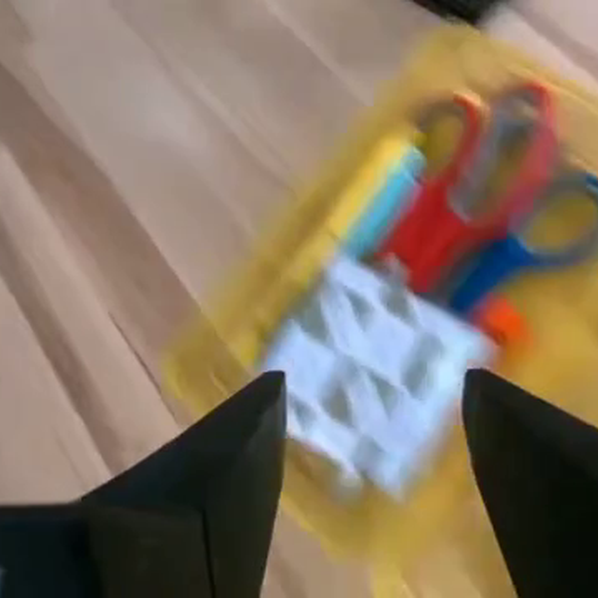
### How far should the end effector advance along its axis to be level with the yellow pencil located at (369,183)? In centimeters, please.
16.4cm.

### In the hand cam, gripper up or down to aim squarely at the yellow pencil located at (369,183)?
Up.

